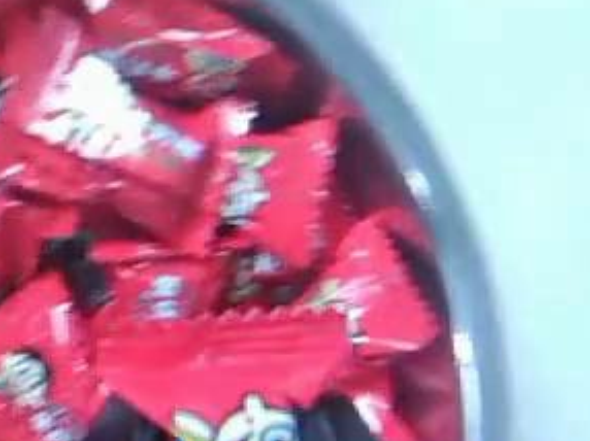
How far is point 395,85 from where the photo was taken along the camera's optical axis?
0.182 m

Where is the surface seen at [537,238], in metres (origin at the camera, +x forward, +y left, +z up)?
(0.233, -0.054, -0.004)

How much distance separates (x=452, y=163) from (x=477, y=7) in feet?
0.112

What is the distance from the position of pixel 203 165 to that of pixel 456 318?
0.056m

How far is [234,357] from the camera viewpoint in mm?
108

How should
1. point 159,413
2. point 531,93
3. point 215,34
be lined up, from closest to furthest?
point 159,413 → point 215,34 → point 531,93

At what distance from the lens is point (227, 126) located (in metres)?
0.187

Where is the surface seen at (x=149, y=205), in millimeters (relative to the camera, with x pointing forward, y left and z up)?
(183, 26, 3)

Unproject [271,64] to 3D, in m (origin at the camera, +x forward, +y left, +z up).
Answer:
(0.177, 0.004, 0.027)

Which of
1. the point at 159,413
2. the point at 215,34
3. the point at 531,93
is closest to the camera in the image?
the point at 159,413

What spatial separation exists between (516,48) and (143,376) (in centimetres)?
14.4

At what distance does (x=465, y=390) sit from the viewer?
0.199m

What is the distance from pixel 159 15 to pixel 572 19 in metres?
0.096

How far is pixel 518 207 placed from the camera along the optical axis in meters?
0.231

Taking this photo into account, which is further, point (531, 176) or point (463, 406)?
point (531, 176)

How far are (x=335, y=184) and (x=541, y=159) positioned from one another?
0.060 m

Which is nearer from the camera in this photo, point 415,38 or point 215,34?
point 215,34

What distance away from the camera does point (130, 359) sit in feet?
0.354

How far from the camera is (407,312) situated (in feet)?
0.626

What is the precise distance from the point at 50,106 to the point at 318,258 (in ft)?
0.196

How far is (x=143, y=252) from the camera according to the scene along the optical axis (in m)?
0.192

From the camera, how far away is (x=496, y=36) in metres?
0.222
